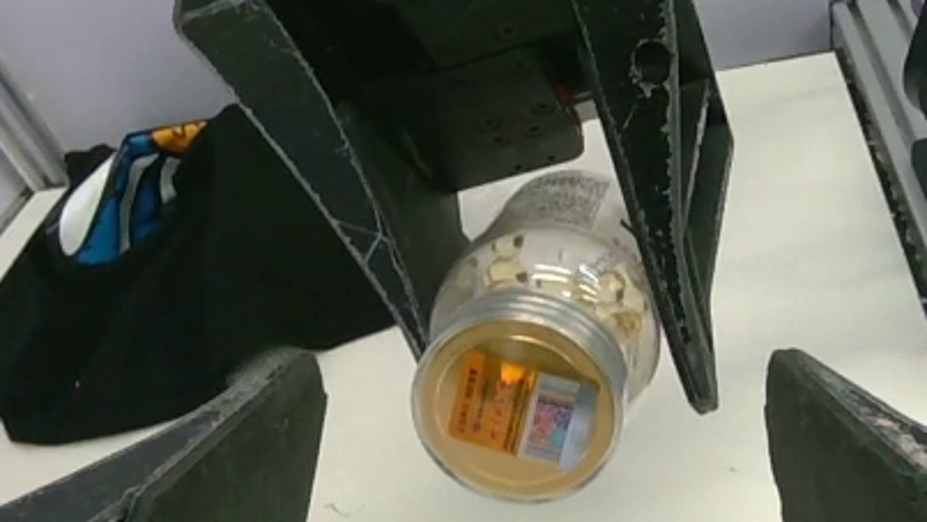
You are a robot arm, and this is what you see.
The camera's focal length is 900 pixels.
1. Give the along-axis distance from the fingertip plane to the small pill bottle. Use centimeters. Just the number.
0.7
